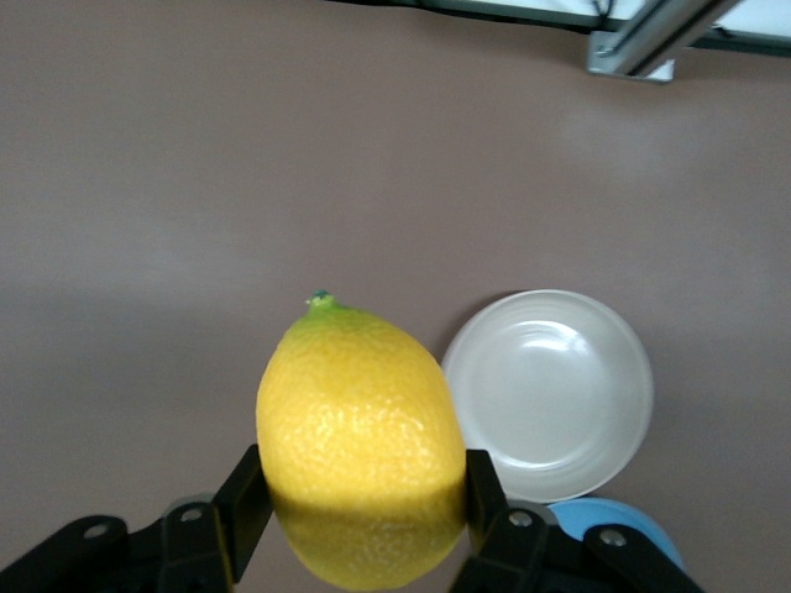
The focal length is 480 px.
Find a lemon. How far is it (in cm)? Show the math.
Location: (361, 445)
Edges: (262, 465), (454, 413)
Apparent size = √((454 − 262)² + (465 − 413)²) = 199 px
Real size ≈ 6.0 cm
Distance from the camera = focal length × real size / apparent size = 480 × 6.0 / 199 = 14.5 cm
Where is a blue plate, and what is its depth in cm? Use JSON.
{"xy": [577, 515], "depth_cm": 45.8}
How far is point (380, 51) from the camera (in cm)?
45.7
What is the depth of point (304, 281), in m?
0.456
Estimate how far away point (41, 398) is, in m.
0.446
